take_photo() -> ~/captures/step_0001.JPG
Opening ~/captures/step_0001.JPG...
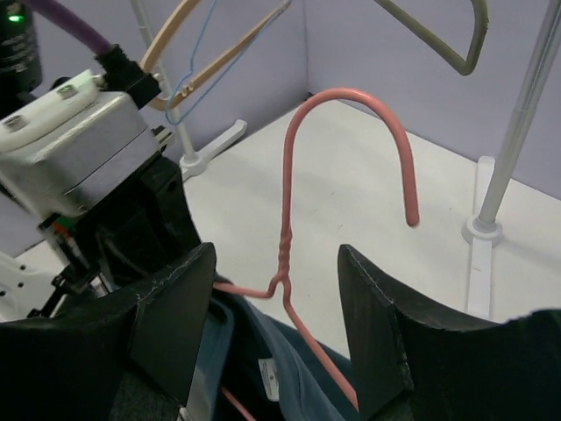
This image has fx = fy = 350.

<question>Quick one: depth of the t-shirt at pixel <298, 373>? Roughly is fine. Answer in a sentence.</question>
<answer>The depth of the t-shirt at pixel <298, 373> is 22 cm.</answer>
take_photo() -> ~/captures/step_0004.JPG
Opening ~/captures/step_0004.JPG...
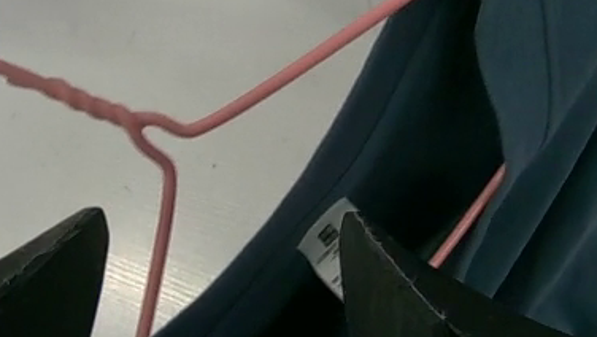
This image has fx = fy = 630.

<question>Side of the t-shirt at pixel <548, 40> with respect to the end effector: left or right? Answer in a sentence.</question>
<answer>Horizontally, the t-shirt at pixel <548, 40> is offset from the gripper to the right.</answer>
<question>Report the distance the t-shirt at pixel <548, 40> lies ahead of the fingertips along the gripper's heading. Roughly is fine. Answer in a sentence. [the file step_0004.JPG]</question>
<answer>Looking down the gripper's axis, the fingertips are behind the t-shirt at pixel <548, 40> by 7 cm.</answer>
